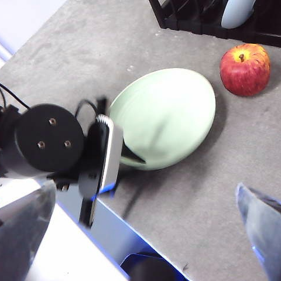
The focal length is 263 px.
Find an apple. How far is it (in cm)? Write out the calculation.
Location: (245, 69)
Endpoints: (245, 43), (245, 96)
Apparent size = 96 − 43 = 53 px
Actual size ≈ 7.7 cm
Depth = focal length × actual size ÷ apparent size = 263 × 7.7 ÷ 53 = 38.2 cm
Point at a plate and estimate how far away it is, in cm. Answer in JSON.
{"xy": [167, 114], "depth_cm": 46.1}
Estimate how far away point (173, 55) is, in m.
0.530
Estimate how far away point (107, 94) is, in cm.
54.8
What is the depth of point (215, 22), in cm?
49.7
